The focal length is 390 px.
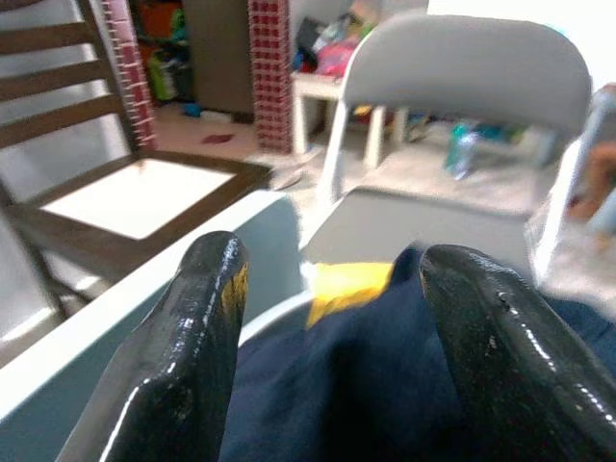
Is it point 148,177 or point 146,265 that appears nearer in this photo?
point 146,265

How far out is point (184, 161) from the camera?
95.5cm

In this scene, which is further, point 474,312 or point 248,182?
point 248,182

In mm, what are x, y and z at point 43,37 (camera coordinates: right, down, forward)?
(-574, -416, 829)

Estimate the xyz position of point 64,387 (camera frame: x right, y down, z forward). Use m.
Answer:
(-0.132, 0.085, 0.206)

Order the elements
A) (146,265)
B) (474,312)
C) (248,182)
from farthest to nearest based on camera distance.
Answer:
(248,182)
(146,265)
(474,312)

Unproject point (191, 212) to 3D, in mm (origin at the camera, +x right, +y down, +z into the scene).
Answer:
(-232, -34, 753)

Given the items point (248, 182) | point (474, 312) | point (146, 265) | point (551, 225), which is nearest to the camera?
point (474, 312)

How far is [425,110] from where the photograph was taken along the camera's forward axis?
0.751 m

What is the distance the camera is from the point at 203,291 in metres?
0.069

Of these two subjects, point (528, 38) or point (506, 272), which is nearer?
point (506, 272)

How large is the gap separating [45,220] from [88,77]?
1.219ft

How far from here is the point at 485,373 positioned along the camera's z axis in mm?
71

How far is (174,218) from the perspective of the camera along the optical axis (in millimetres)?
735

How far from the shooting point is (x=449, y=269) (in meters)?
0.087

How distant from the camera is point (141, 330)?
0.064 meters

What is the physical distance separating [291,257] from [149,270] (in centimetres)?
16.7

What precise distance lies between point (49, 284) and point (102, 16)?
66.6 cm

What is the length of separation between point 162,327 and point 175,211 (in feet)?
2.428

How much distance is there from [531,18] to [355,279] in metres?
0.652

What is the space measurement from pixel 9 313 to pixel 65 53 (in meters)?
0.634

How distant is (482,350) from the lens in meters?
0.072

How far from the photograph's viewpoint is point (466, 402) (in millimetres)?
81
